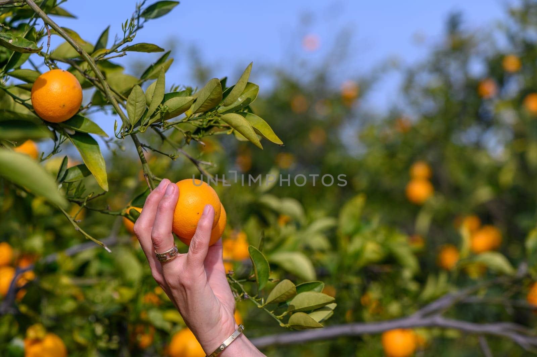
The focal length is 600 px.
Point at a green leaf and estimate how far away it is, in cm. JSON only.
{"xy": [91, 157], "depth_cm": 66.0}
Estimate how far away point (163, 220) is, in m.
0.603
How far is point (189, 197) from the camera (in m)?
0.637
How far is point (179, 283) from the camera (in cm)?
62.6
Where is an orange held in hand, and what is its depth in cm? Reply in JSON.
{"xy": [193, 207], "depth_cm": 63.6}
